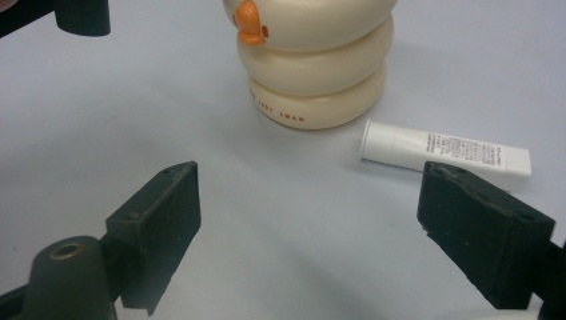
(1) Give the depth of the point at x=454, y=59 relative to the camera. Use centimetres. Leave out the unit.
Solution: 23.3
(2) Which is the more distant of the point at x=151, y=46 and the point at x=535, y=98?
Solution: point at x=151, y=46
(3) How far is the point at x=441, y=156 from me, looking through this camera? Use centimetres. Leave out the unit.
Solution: 16.2
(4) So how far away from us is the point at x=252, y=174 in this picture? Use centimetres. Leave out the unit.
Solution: 19.9
